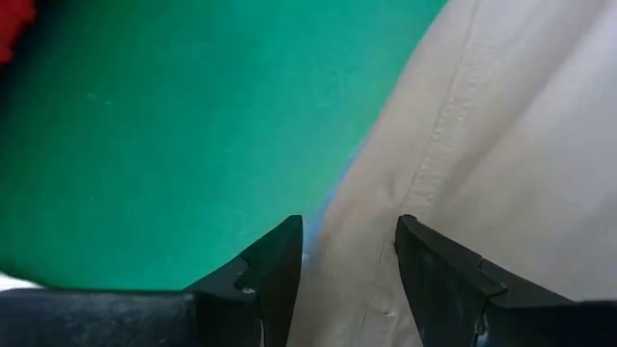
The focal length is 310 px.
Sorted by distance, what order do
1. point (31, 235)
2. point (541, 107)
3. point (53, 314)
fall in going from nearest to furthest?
point (53, 314), point (541, 107), point (31, 235)

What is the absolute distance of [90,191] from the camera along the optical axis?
0.189 m

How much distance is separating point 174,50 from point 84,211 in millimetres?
114

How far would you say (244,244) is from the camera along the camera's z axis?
0.538 ft

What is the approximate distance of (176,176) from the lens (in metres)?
0.180

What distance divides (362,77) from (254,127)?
6.6 cm

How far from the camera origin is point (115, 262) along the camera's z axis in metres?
0.176

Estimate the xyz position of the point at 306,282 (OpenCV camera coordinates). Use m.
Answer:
(-0.002, 0.050, 0.148)

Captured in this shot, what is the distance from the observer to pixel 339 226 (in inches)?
5.89

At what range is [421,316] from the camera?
0.084 m

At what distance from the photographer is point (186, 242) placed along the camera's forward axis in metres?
0.171

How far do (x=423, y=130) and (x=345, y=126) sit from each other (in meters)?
0.040

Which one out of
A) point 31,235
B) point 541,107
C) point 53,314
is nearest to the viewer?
point 53,314

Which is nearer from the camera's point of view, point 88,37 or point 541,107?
point 541,107

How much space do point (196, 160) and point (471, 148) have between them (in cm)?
14.5

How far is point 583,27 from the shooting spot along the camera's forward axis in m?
0.139

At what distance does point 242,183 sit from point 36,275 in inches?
5.47

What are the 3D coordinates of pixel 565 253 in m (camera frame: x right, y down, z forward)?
(0.109, 0.033, 0.133)

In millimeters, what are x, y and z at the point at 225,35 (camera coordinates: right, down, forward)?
(-54, -89, 194)

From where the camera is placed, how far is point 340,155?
163 mm

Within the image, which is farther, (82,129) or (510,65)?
(82,129)

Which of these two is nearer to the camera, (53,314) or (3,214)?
(53,314)

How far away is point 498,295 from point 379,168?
9.7cm
